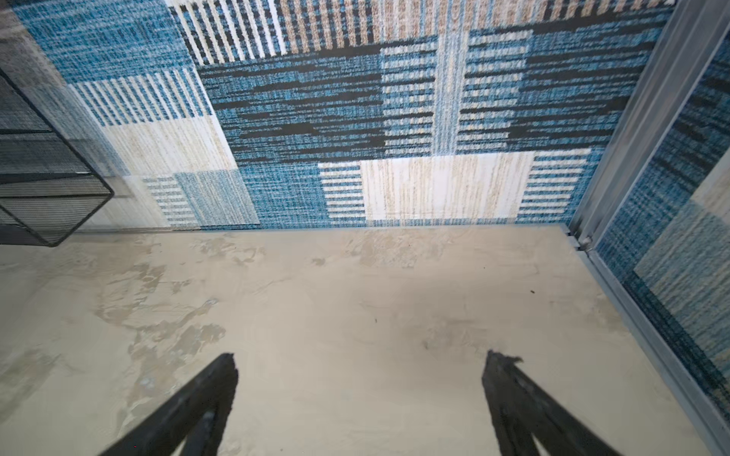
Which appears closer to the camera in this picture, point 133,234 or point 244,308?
point 244,308

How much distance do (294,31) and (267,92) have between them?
0.084 m

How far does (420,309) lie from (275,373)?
182 millimetres

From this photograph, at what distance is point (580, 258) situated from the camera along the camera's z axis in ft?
1.156

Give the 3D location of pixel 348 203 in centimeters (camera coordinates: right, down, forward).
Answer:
(-2.2, -3.6, 45.7)

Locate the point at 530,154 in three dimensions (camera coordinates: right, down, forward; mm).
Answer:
(243, -94, 369)

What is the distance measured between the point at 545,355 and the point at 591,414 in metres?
0.051

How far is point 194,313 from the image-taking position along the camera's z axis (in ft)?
1.170

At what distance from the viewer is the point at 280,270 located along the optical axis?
1.299ft

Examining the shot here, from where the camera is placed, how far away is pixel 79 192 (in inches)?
18.49

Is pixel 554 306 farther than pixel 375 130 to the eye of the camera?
No

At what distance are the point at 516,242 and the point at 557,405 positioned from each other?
36.4cm

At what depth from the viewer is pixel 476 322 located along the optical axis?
0.302 m

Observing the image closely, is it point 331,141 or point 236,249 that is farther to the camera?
point 236,249

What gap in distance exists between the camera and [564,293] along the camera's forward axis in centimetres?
31.5

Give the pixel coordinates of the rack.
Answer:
(39, 178)

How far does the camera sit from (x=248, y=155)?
1.389 ft

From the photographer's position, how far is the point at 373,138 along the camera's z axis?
0.383 metres
